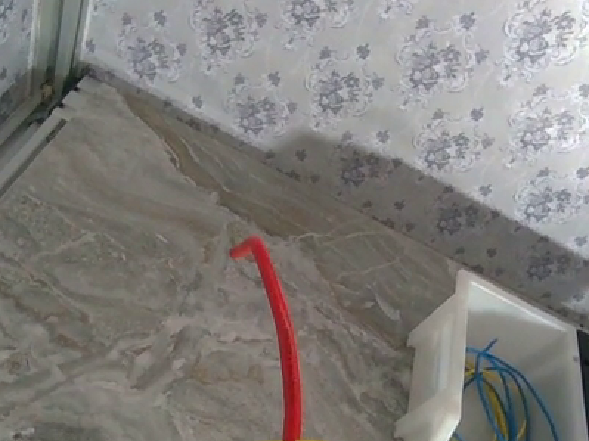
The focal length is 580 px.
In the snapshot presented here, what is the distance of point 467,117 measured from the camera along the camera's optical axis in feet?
1.742

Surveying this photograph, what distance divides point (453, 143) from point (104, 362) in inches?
14.37

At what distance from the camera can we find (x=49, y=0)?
0.510m

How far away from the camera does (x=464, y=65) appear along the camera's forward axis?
1.640ft

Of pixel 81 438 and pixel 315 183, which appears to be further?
pixel 315 183

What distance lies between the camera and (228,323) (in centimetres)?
45.7

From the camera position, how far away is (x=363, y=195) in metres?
0.617

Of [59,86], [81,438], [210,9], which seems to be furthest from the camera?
[59,86]

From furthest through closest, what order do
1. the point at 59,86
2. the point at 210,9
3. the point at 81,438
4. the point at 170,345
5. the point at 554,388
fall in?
the point at 59,86
the point at 210,9
the point at 554,388
the point at 170,345
the point at 81,438

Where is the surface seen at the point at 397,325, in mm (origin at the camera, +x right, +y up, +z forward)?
(95, -97, 530)

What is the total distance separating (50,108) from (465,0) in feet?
1.225

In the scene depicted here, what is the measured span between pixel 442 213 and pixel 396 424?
0.780ft

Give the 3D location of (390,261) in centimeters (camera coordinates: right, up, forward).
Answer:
(9.5, -4.2, 57.9)

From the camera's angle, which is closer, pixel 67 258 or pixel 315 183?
pixel 67 258

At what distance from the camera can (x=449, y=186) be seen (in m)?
0.585

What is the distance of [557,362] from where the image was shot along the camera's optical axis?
0.491m

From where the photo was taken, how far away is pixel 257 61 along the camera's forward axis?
539mm

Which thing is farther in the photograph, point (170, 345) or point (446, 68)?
point (446, 68)

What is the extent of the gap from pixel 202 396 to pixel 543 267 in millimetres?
406

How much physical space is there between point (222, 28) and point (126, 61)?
110mm

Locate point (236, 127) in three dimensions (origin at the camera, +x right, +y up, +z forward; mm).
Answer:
(-58, 93, 593)

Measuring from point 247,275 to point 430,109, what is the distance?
0.730ft

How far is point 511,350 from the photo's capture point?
1.716 feet
